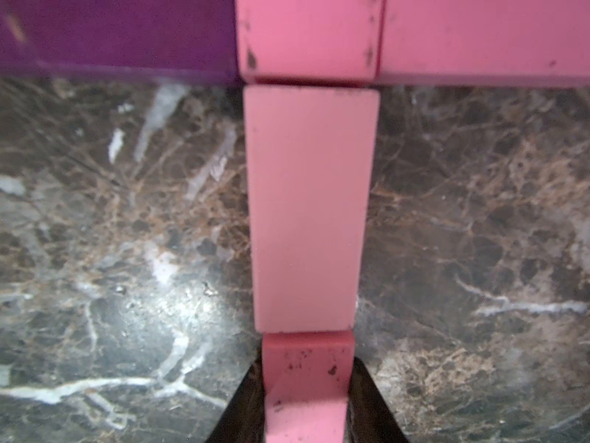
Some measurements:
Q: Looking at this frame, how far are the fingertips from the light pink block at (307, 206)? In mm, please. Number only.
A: 65
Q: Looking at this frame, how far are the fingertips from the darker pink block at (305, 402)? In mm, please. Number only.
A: 13
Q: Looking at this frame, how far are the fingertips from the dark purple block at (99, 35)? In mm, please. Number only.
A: 105
